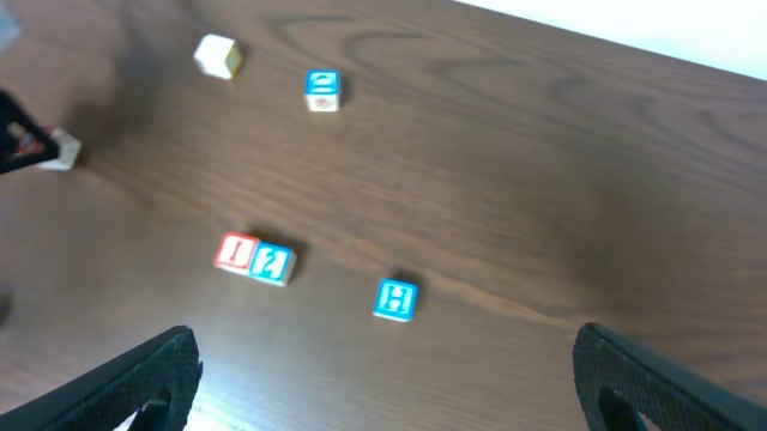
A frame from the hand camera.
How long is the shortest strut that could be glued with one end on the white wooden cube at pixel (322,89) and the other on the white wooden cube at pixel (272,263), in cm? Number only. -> 15.2
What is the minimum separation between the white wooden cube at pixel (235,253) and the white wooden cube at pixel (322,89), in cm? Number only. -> 14.9
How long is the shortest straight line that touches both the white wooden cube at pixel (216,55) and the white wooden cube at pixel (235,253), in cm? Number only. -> 18.2
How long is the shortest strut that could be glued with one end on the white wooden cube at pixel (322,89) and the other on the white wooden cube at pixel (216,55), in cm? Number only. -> 8.5
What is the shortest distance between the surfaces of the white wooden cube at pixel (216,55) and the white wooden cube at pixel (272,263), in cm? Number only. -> 19.7
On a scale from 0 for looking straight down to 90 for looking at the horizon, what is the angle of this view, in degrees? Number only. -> 18
